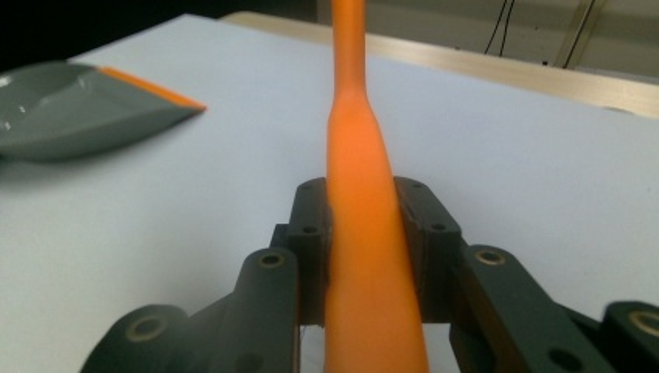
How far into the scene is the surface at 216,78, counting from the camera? 34.2 cm
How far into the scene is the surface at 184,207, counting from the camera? 20.9 cm
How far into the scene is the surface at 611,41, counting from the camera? 107.4 cm
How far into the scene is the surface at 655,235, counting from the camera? 16.9 cm
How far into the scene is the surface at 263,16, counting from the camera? 52.9 cm
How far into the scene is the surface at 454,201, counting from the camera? 19.6 cm
